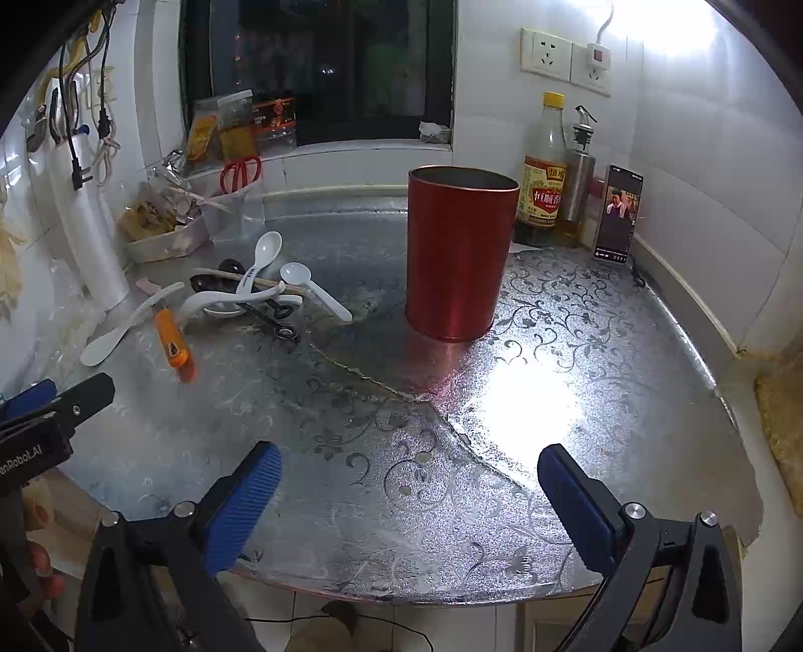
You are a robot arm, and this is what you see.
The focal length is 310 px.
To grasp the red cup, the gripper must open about 8 centimeters.
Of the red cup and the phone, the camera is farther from the phone.
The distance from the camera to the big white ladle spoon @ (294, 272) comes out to 35 centimeters.
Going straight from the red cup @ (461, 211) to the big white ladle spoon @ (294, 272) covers 23 centimeters.
